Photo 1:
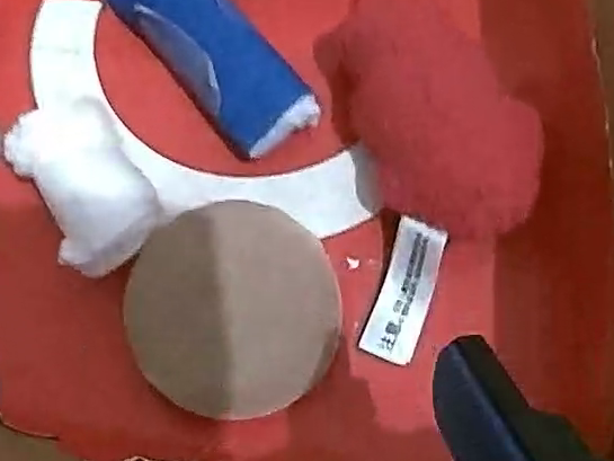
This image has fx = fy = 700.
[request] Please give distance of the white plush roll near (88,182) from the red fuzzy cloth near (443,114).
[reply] 89 millimetres
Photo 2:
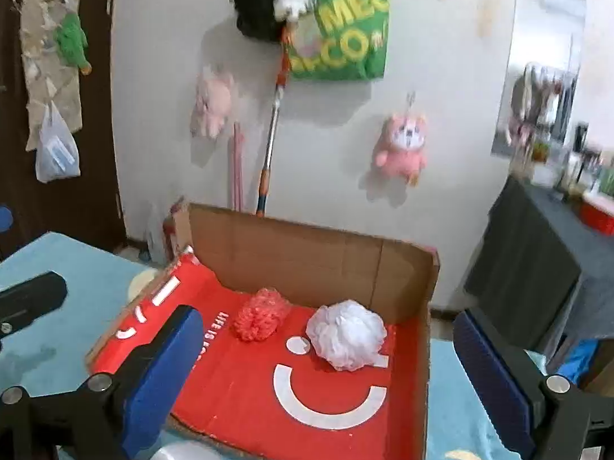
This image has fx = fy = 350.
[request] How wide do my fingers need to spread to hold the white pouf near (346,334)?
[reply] 99 millimetres
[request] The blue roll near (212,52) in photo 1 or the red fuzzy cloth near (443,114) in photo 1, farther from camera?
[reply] The blue roll
